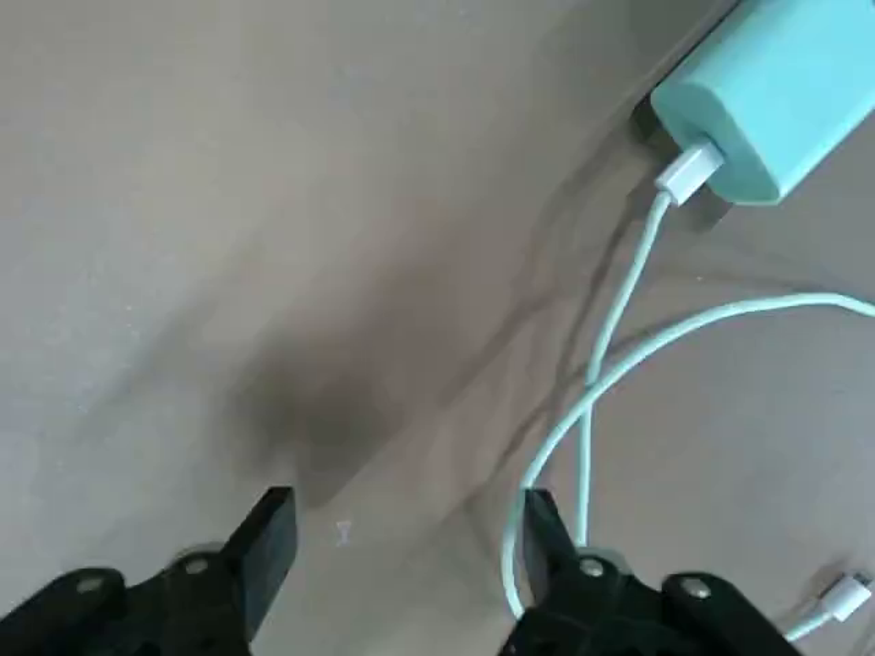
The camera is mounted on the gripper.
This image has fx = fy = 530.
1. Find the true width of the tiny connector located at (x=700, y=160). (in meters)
0.010 meters
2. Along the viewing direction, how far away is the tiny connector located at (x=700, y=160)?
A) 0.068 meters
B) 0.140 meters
B) 0.140 meters
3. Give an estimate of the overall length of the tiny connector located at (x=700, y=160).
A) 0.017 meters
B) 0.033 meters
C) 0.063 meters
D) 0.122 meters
A) 0.017 meters
